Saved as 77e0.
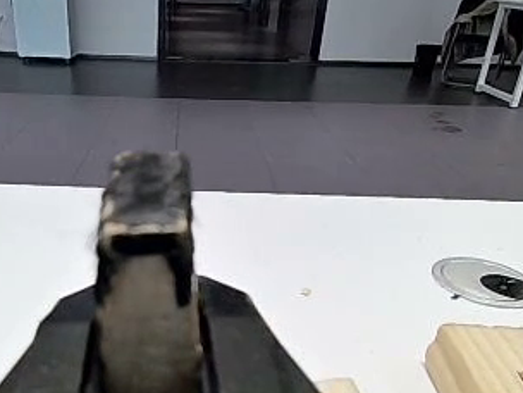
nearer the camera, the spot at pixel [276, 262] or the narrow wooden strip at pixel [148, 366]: the narrow wooden strip at pixel [148, 366]
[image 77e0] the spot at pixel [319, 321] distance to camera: 29.8cm
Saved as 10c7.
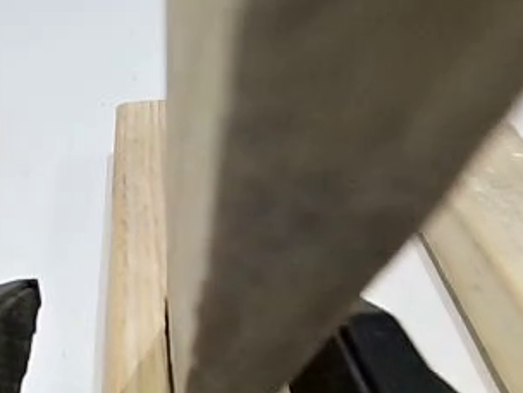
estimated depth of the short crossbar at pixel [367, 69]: 3.6cm
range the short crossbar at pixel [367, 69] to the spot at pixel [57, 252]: 12.2cm
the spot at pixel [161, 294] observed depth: 10.9cm
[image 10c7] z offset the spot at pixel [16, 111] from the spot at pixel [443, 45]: 16.5cm
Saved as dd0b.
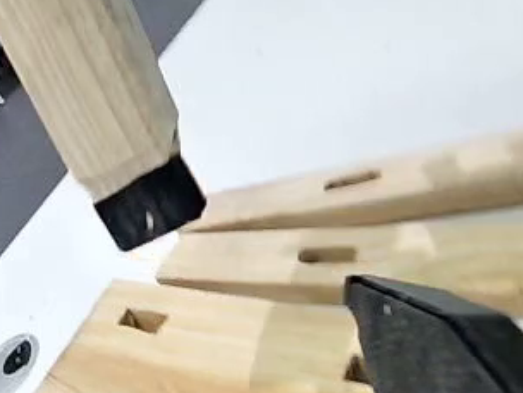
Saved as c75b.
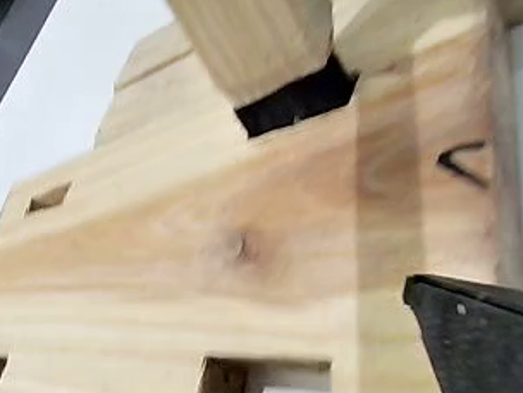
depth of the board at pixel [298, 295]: 13.9cm
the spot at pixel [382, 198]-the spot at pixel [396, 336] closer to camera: the spot at pixel [396, 336]
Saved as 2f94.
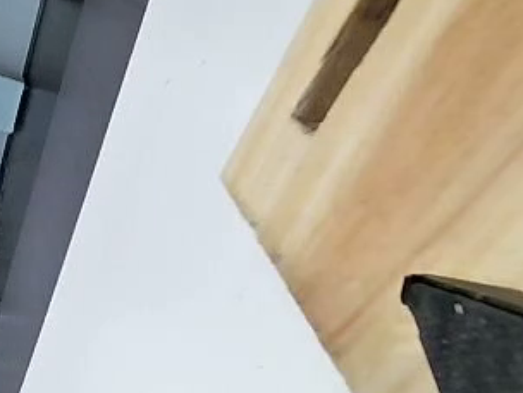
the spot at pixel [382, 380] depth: 11.1cm
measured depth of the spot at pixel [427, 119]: 12.2cm
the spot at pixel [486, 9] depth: 11.9cm
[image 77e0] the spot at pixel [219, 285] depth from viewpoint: 8.1cm
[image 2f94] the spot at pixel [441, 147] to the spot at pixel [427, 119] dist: 0.9cm
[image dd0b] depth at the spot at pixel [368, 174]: 28.5cm
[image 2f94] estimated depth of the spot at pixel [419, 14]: 13.5cm
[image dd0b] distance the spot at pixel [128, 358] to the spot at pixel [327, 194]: 13.6cm
